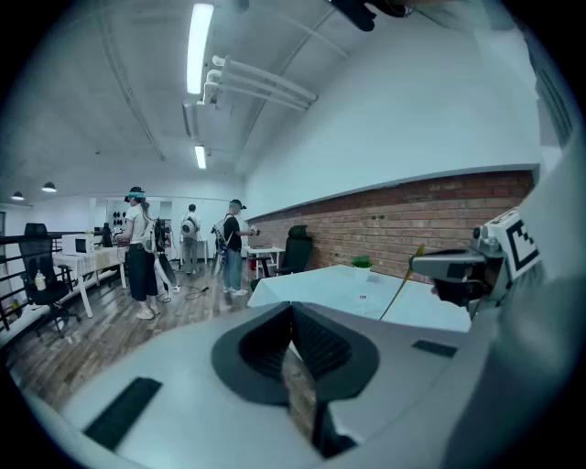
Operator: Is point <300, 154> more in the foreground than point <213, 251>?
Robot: Yes.
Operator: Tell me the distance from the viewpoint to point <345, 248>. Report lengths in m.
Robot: 1.25 m.
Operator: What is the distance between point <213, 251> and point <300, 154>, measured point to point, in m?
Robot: 3.88 m.
